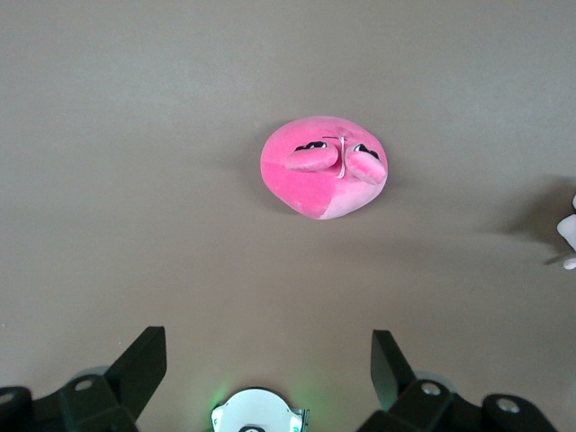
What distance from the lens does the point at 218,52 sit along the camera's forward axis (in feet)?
1.80

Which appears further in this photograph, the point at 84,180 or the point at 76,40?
the point at 84,180

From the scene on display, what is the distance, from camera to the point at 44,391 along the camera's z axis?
72.3 centimetres

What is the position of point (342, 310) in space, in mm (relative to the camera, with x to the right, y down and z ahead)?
(96, 166, 644)

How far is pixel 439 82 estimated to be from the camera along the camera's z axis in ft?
1.78

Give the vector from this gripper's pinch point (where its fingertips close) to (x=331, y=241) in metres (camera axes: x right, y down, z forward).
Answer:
(0.082, -0.024, 0.449)

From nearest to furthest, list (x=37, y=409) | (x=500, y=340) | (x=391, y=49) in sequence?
(x=37, y=409) → (x=391, y=49) → (x=500, y=340)

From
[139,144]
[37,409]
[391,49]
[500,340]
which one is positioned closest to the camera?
[37,409]

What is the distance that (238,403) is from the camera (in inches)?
26.71

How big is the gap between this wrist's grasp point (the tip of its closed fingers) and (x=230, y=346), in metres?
0.55

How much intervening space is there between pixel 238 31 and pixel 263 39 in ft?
0.13

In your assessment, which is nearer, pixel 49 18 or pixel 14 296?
pixel 49 18

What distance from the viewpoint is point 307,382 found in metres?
0.68

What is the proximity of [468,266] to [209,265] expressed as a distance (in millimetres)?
463

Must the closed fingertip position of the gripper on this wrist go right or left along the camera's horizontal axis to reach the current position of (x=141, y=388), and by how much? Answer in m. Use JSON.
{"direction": "left", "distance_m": 0.045}

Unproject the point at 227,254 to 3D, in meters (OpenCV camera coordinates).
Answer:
(-0.114, 0.062, 0.628)

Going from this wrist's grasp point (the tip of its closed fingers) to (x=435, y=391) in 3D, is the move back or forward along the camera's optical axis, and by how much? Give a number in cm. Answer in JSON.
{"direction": "back", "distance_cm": 6.2}

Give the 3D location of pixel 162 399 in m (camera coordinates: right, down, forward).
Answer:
(-0.264, 0.369, 0.712)

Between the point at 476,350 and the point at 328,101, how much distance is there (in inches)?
20.91

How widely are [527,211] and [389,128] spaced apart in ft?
0.91

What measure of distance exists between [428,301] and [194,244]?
1.429ft

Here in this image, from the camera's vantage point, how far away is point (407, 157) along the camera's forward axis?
0.57 metres

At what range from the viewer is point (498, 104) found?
54.6 centimetres

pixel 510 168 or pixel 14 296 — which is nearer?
pixel 510 168

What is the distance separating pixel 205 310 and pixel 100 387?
57.3 centimetres

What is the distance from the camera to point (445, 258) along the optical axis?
0.61 meters

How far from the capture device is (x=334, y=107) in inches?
22.02
